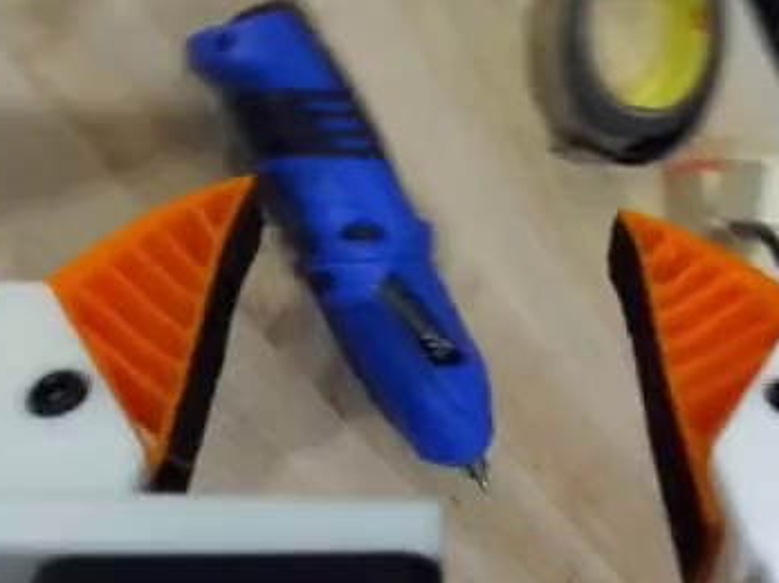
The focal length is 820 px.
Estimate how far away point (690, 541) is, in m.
0.11
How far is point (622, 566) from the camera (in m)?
0.44
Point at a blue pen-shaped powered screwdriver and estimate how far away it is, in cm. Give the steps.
Pixel: (360, 236)
Edge pixels: (306, 279), (419, 218)
Apparent span = sqrt((419 - 306)^2 + (279 - 218)^2) = 128 px
True span: about 4.8 cm
Depth = focal length * true span / apparent span = 820 * 4.8 / 128 = 30.8 cm
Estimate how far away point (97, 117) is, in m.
0.29
